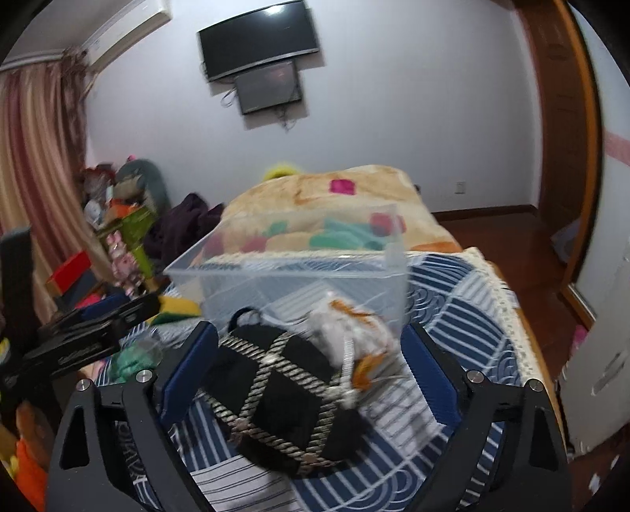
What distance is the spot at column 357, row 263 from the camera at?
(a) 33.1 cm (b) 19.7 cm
a
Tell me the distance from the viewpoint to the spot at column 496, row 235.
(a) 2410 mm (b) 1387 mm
b
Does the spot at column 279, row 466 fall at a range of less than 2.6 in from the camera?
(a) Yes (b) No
b
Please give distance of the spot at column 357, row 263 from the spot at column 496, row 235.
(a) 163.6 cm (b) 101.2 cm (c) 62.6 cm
a
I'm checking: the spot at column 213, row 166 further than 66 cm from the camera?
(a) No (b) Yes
b
